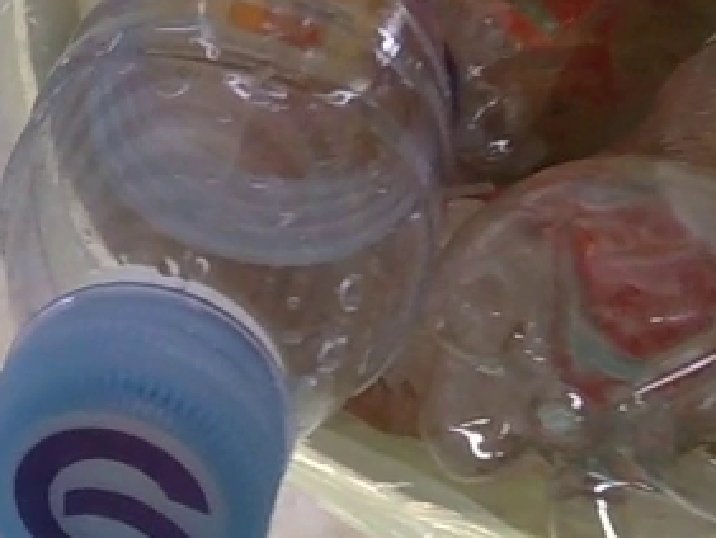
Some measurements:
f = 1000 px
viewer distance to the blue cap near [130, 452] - 91 millimeters.
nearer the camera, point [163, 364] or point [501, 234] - Point [163, 364].
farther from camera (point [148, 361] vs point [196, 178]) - Point [196, 178].
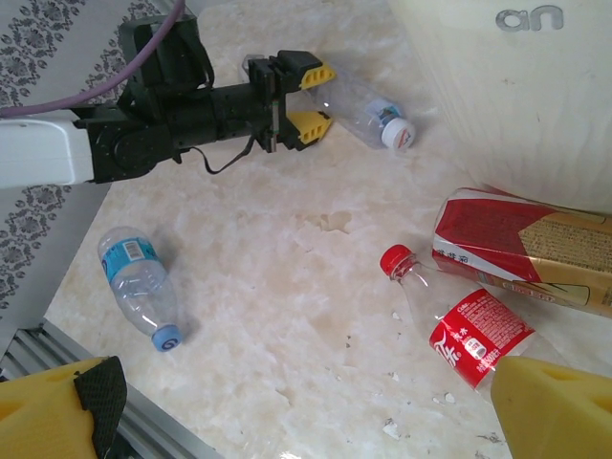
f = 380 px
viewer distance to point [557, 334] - 286 millimeters.
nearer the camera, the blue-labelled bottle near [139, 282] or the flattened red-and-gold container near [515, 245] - The flattened red-and-gold container.
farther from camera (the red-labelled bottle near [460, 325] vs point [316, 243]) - Point [316, 243].
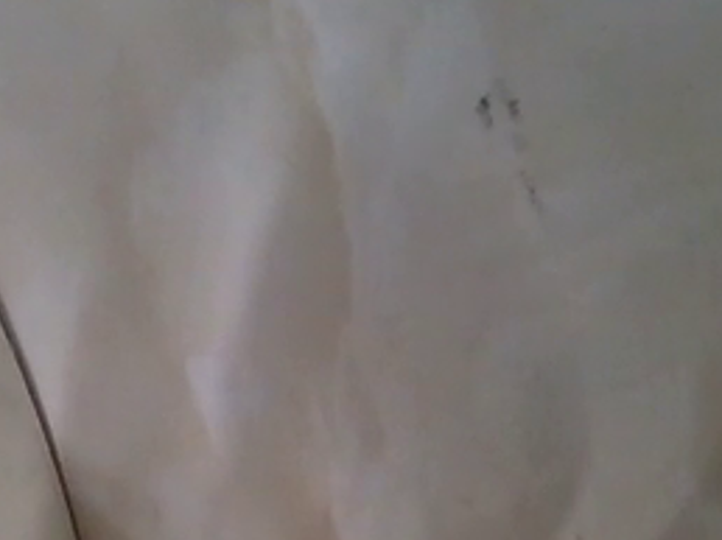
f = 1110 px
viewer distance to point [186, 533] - 129 millimeters.
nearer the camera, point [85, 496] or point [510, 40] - Point [510, 40].
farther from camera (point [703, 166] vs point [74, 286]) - Point [74, 286].
